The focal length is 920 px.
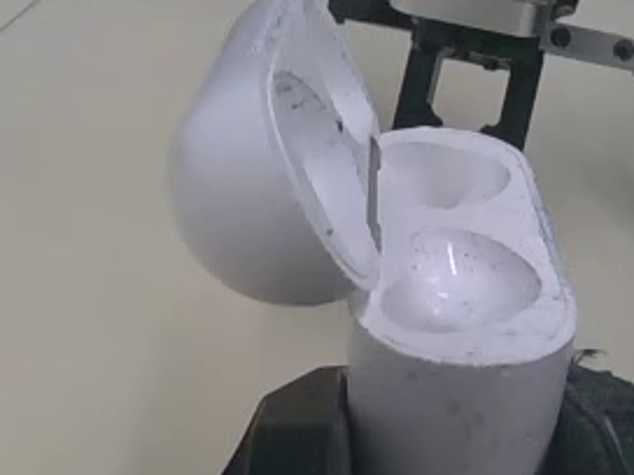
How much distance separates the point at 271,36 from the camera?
0.081 meters

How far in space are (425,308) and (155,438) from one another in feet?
0.570

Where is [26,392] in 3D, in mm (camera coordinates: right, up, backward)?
(-79, -43, -251)

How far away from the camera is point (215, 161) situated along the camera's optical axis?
0.073 m

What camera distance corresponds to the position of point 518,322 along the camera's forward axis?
0.251 ft

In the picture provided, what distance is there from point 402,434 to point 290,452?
1.1 cm

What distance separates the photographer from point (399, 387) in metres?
0.076

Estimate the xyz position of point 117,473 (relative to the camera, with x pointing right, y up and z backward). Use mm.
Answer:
(-50, -60, -228)

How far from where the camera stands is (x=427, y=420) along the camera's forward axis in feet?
0.249

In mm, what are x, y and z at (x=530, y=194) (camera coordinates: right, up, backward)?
(23, 4, -98)

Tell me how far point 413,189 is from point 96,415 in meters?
0.169

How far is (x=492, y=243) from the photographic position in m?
0.086

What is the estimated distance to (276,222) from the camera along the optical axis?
7.4 centimetres

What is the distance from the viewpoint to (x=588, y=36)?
0.299 m

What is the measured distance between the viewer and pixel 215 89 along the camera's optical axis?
77mm
